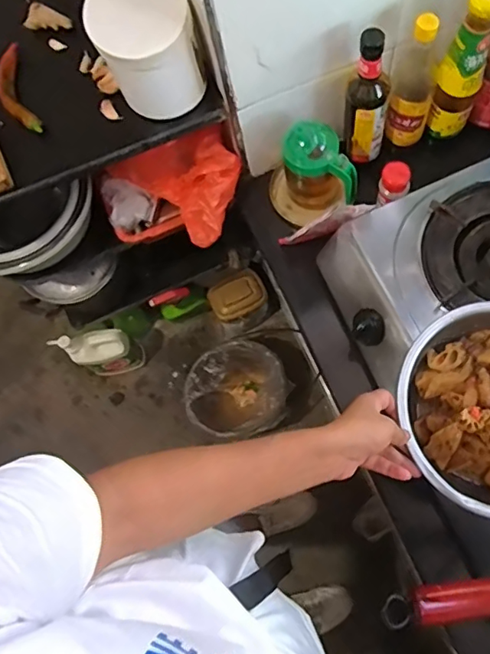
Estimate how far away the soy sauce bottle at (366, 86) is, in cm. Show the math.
Edge pixels: (376, 27), (358, 164)
True size ≈ 19.9 cm
Size in the image = √((376 − 358)² + (164 − 27)²) = 138 px
Focal length ≈ 510 px
Distance = focal length × true size ÷ size in the image = 510 × 19.9 ÷ 138 = 73.5 cm
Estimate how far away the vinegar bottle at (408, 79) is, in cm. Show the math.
Edge pixels: (421, 12), (405, 147)
True size ≈ 19.8 cm
Size in the image = √((421 − 405)² + (147 − 12)²) = 136 px
Distance = focal length × true size ÷ size in the image = 510 × 19.8 ÷ 136 = 74.2 cm
